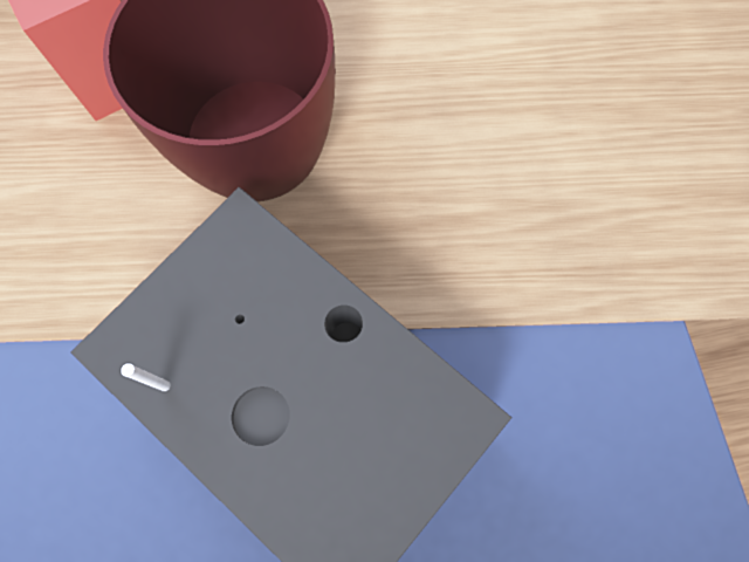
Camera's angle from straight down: 17 degrees
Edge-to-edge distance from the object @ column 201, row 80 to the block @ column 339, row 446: 10 millimetres
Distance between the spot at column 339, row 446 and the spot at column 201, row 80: 242 millimetres
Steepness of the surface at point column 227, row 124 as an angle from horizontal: 0 degrees
